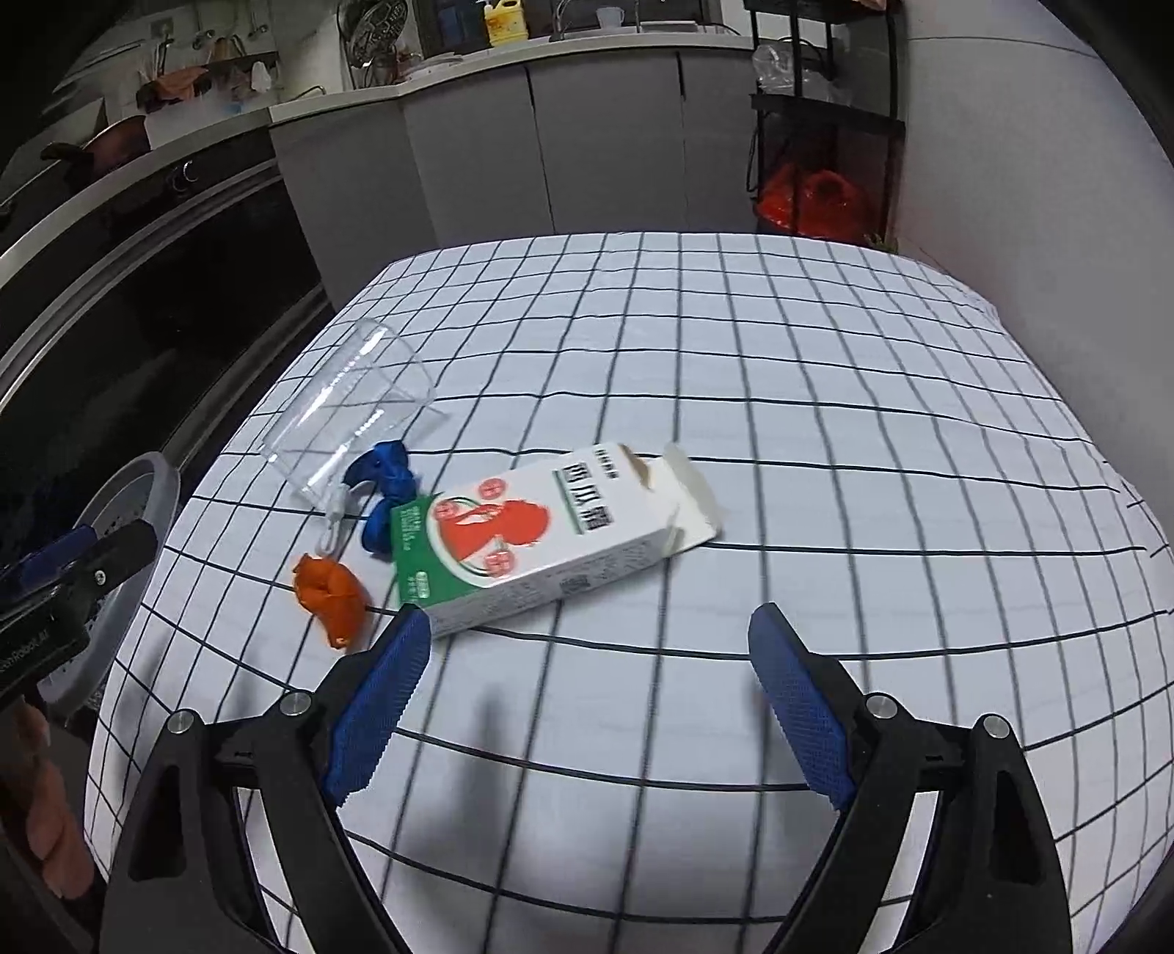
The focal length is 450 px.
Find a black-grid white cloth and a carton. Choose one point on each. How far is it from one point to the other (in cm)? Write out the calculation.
Black-grid white cloth: at (588, 780), depth ≈ 12.5 cm
Carton: at (536, 534), depth ≈ 15.8 cm
Gap across the image ≈ 8.0 cm
Depth gap = 15.8 − 12.5 = 3.3 cm
Straight-line distance = √(gap across the image² + depth gap²) = √(8.0² + 3.3²) = 8.7 cm
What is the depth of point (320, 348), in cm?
36.1
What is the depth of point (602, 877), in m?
0.102
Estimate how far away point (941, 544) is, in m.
0.158
